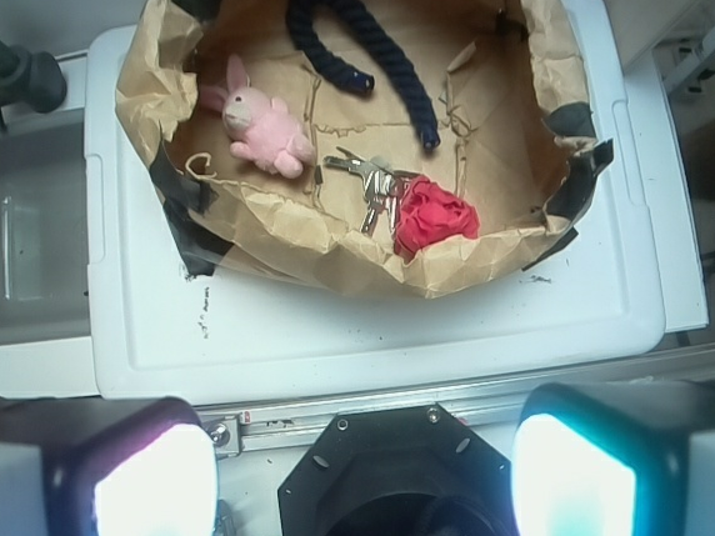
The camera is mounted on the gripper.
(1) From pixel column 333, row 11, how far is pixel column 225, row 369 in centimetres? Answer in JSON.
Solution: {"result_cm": 27.1}
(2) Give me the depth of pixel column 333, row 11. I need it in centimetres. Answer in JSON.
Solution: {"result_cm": 30.1}
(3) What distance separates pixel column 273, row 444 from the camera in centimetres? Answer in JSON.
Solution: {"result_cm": 27.8}
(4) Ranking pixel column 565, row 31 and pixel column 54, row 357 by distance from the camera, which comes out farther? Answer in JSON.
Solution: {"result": "pixel column 54, row 357"}
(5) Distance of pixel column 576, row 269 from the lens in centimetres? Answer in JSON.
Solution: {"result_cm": 29.7}
